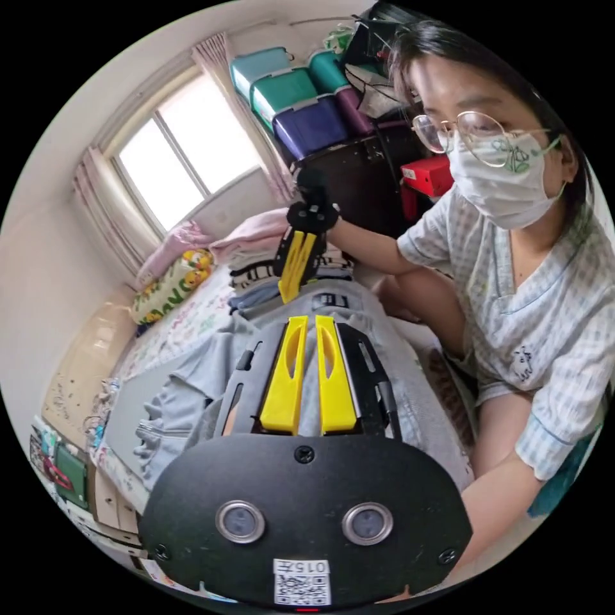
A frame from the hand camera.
### I want to know how far pixel (444,440) is from the camera.
Roughly 236 millimetres

### Is distance camera to pixel (228,221) smaller than 2000 millimetres?
No

### Camera distance of pixel (421,347)?
Roughly 1159 millimetres

### Give me the depth of pixel (234,243).
Roughly 793 millimetres

### Pixel (421,184) or pixel (346,201): which one is farther away from the camera?
Pixel (346,201)

### depth from camera for pixel (371,219)
Roughly 1823 millimetres

### Pixel (421,184) is how far from pixel (371,219)?
Roughly 849 millimetres

